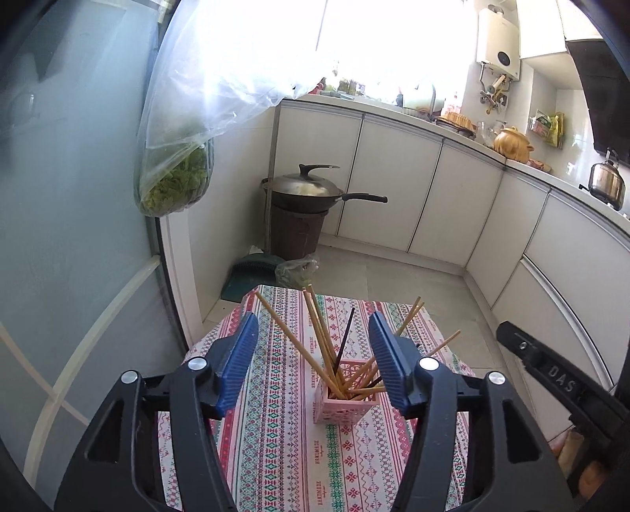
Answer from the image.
So how far away from us is the patterned tablecloth at [276, 433] in this picture? Round it. Use a full sentence.
=> The image puts the patterned tablecloth at [276, 433] at a depth of 29 centimetres.
How far does the dustpan at [252, 276] lie from the point of view of this shot? Round it. Use a full sentence.
=> The dustpan at [252, 276] sits 93 centimetres from the camera.
Which of the lidded wok at [303, 189] or the pink lattice holder at [345, 405] is the shorter distance from the camera? Use a full sentence.
=> For the lidded wok at [303, 189] versus the pink lattice holder at [345, 405], closer to the camera is the pink lattice holder.
Could you estimate how far the spot at [254, 215] is from the camera? Round it. Use a full sentence.
=> In this image, the depth of the spot at [254, 215] is roughly 110 centimetres.
Work out how far the lidded wok at [303, 189] is from the spot at [275, 427]. Round it. Use a full sentence.
=> From the lidded wok at [303, 189] to the spot at [275, 427] it is 77 centimetres.
Could you estimate how far the spot at [280, 337] is from the camera? Round it. Use a full sentence.
=> The spot at [280, 337] lies at roughly 46 centimetres from the camera.
Along the optical axis, what's the offset from the spot at [242, 333] to the spot at [170, 305]? Round it. Use a full sentence.
=> Relative to the camera, the spot at [170, 305] is deeper than the spot at [242, 333] by 27 centimetres.
